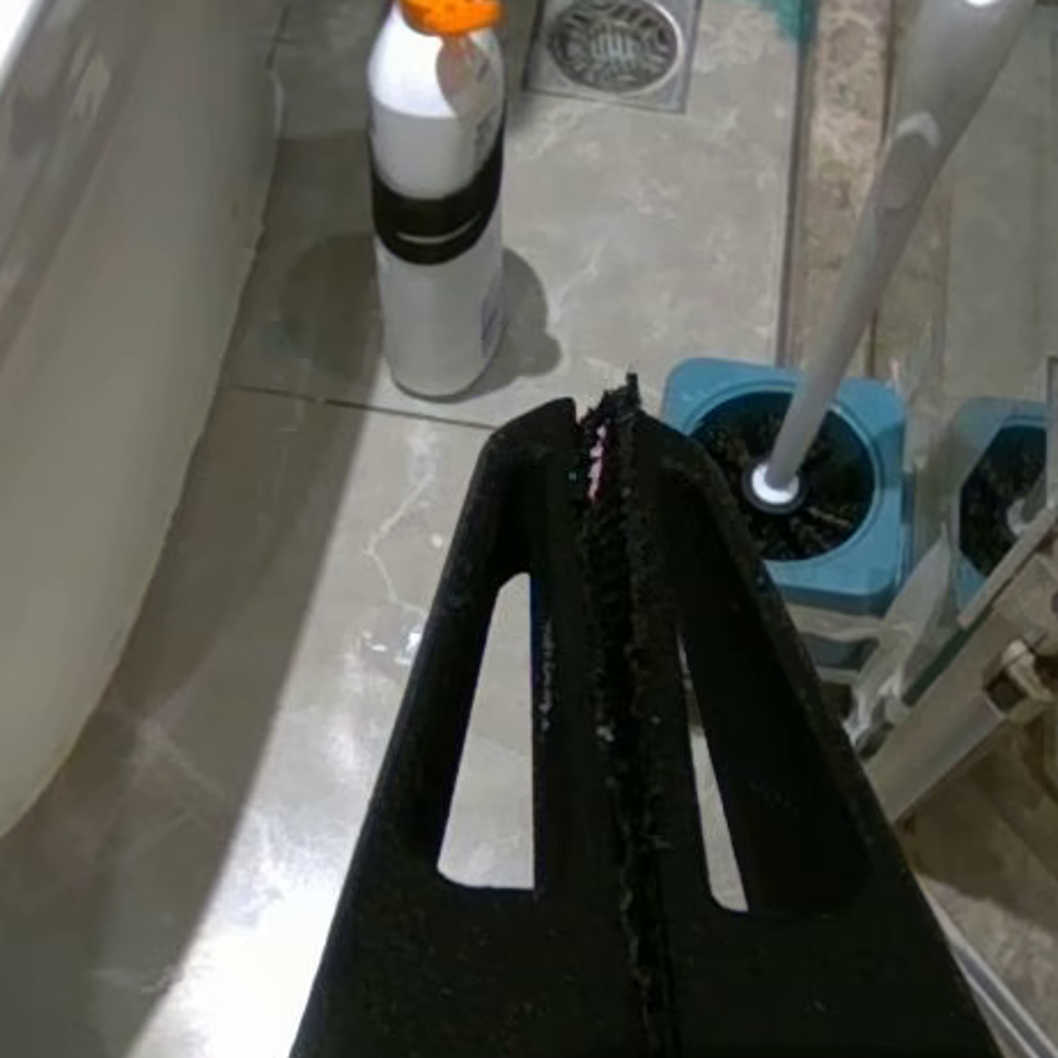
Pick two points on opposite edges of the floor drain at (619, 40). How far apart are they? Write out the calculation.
True size ≈ 9.3 cm
Edge pixels: (537, 28), (687, 51)
Size in the image = sqrt((687 - 537)^2 + (51 - 28)^2) = 152 px
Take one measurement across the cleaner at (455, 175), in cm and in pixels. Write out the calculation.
True size ≈ 5.7 cm
Edge pixels: (372, 175), (501, 175)
Size in the image = 501 - 372 = 129 px
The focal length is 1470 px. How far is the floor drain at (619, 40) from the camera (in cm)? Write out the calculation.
Depth = focal length * true size / size in the image = 1470 * 9.3 / 152 = 89.9 cm
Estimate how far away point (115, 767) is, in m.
0.718
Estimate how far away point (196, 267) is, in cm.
75.3
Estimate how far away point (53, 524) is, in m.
0.648
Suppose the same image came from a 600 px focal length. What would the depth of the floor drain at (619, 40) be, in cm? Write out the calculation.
Depth = focal length * true size / size in the image = 600 * 9.3 / 152 = 36.7 cm
